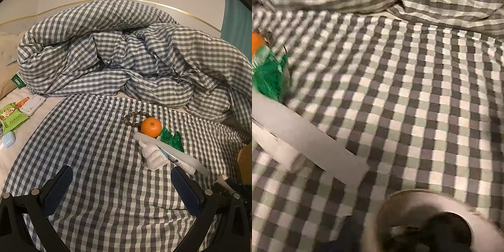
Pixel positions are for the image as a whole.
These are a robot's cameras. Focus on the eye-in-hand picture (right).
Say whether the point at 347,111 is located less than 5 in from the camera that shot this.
no
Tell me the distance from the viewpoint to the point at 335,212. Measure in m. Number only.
0.150
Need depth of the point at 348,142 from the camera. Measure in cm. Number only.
18.6
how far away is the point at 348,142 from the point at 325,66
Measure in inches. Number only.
4.0
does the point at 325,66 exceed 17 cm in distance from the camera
yes
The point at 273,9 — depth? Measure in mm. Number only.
343
